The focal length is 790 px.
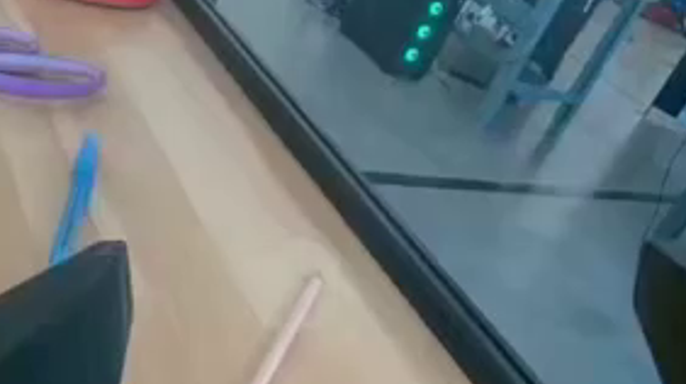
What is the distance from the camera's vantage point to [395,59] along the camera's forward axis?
3.65 metres

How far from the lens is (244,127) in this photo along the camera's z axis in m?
0.55

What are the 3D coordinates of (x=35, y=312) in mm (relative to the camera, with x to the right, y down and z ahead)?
(-32, 12, 82)

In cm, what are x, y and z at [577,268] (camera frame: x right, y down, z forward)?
(79.5, 25.8, 272.3)

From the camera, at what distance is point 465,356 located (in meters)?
0.42

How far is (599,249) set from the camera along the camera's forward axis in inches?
116.58

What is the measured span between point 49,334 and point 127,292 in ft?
0.08

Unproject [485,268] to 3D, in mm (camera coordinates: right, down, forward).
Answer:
(424, 228, 2399)

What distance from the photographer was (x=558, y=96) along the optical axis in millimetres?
4127

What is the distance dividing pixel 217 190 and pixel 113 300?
0.36 m

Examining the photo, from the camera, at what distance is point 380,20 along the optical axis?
366.0 centimetres

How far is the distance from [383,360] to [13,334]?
0.33 metres

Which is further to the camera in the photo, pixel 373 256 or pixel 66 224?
pixel 373 256

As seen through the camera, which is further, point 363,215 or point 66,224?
point 363,215

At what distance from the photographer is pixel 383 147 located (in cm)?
286.0

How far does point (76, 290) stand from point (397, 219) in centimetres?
41.0

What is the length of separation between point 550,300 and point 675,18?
2.36 metres

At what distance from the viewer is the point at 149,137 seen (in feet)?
1.55

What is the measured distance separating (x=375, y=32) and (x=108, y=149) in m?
3.32

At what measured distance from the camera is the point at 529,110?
406.0 cm
